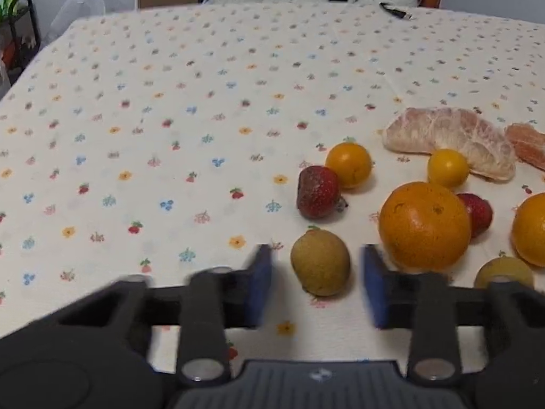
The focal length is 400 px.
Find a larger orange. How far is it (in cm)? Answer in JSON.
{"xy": [425, 226], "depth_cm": 16.0}
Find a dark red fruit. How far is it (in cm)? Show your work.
Pixel: (319, 194)
Opposite edges: (318, 165), (318, 218)
Size in pixels = 218 - 165 = 53 px
Real size ~ 2.5 cm
Depth = focal length * real size / size in pixels = 400 * 2.5 / 53 = 18.9 cm
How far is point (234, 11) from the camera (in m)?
0.41
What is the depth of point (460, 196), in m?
0.19
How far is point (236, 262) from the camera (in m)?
0.17
